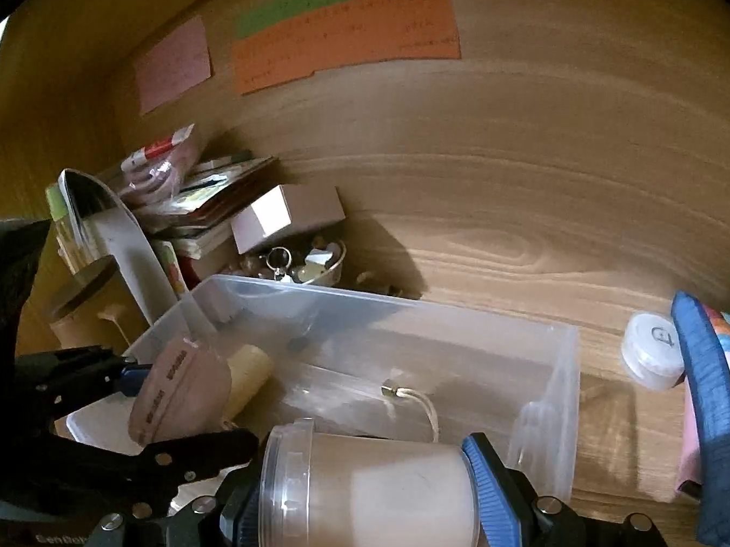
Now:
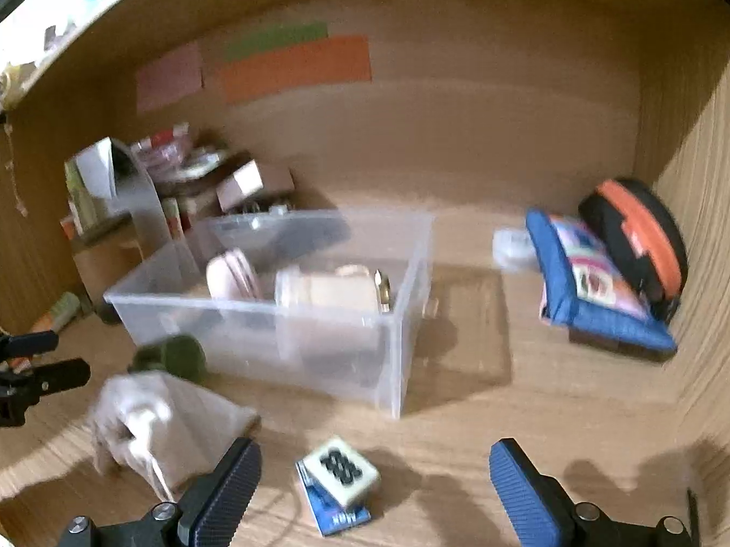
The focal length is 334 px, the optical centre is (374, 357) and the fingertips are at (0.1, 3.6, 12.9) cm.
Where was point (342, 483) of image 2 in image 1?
out of view
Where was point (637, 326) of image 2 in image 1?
out of view
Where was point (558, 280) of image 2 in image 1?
[725, 480]
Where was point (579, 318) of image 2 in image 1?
out of view
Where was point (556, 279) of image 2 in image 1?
[723, 479]
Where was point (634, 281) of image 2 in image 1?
out of view
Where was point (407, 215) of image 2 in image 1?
[534, 326]
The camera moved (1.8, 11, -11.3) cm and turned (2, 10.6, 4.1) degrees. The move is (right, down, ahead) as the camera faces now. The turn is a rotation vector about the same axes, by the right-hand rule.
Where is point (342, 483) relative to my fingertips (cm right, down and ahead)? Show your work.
Match in image 1: out of view, so can't triangulate
Depth by eye ≈ 15.3 cm
Right of the camera ≈ -1.5 cm
Down from the camera ≈ 6.1 cm
Offset = (right, down, depth) − fingertips = (-1.5, 6.1, 15.3) − (0.1, 3.6, 12.9) = (-1.6, 2.5, 2.4) cm
Between the fingers? no
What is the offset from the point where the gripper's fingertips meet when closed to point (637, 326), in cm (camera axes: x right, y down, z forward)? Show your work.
Match in image 1: out of view, so can't triangulate
Depth by eye ≈ 20.1 cm
Right of the camera ≈ 20.6 cm
Down from the camera ≈ -2.4 cm
Offset = (right, down, depth) − fingertips = (20.6, -2.4, 20.1) − (0.1, 3.6, 12.9) = (20.5, -6.0, 7.2) cm
Between the fingers? no
